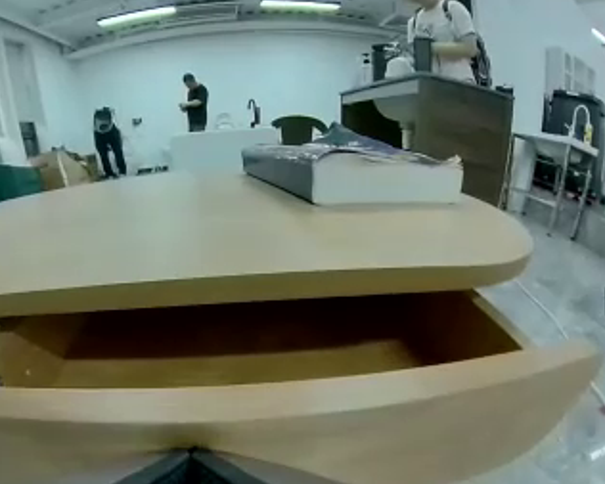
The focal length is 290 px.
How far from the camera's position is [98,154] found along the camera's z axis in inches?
151.82

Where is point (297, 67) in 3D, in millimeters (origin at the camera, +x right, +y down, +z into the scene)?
(78, -3029, 4988)

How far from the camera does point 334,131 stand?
48.3 centimetres

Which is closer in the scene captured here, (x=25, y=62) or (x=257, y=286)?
(x=257, y=286)

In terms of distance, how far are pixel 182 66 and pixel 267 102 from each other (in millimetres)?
1561

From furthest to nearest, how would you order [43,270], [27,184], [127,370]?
[27,184] > [127,370] > [43,270]

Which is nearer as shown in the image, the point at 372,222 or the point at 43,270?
the point at 43,270

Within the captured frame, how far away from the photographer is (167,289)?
0.117 meters

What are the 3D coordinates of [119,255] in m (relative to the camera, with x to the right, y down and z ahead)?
(-0.101, 0.004, 0.140)

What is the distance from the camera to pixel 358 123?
173.2cm

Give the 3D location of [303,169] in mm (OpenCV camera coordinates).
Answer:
(2, -62, 259)

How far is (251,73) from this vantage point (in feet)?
15.769

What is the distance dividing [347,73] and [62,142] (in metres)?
5.017

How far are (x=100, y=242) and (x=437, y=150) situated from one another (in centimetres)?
120.1

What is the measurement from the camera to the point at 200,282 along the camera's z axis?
0.395 ft

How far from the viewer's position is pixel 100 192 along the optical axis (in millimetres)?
379

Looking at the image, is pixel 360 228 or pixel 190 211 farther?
pixel 190 211

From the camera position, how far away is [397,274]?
0.484 ft

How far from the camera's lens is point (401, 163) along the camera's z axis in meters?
0.272

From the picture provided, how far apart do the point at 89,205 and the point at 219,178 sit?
0.632 ft

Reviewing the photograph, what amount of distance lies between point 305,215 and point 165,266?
0.397ft

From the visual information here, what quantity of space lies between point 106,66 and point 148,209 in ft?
19.008

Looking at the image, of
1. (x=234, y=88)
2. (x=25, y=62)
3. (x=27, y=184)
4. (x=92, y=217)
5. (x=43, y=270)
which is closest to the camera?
(x=43, y=270)
